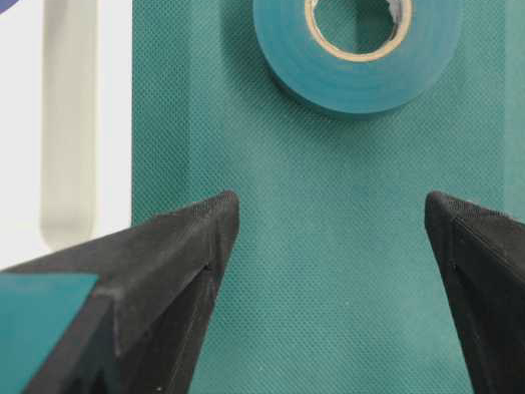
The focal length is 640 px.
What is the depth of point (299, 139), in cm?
23.3
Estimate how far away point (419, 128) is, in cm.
23.5
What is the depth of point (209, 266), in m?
0.145
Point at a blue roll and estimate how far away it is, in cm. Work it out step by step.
Pixel: (339, 82)
Edges: (256, 31), (459, 31)
Size in the image = 459 - 256 = 203 px
Actual size ≈ 7.0 cm
Distance from the camera = focal length · actual size / size in the image = 640 · 7.0 / 203 = 22.1 cm
